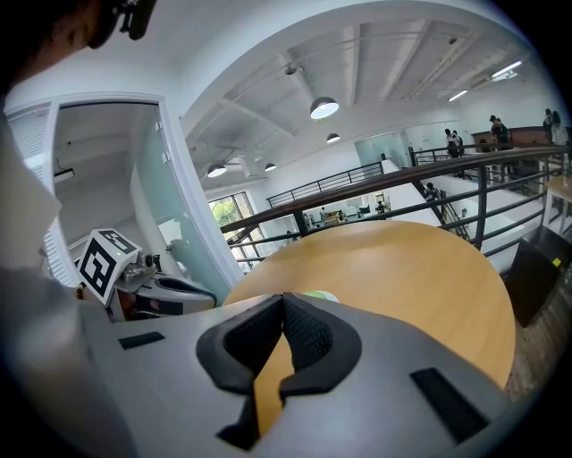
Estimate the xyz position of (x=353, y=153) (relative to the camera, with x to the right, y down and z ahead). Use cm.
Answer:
(251.4, -268.8, 439.3)

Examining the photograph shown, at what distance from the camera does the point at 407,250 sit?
0.402m

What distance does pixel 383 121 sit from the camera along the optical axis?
349.8cm

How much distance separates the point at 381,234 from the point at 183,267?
1.908m

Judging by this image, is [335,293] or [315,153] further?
[315,153]

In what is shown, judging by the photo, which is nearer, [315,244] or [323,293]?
[323,293]

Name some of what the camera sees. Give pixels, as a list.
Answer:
- dish (317, 294)

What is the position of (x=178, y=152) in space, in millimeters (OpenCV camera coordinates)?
(-899, -609, 869)

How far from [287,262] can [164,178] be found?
4.237 ft

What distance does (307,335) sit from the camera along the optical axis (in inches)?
2.73

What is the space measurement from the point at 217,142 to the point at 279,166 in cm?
264.9

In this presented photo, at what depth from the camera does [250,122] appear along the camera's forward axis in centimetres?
324.1

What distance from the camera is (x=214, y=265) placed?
1.093 metres

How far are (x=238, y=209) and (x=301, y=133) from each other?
3940mm

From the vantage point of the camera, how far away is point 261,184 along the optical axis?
5.949 meters

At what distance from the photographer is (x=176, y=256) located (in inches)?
51.85

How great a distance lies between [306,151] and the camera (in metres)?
4.794

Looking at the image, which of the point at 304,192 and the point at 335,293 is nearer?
the point at 335,293
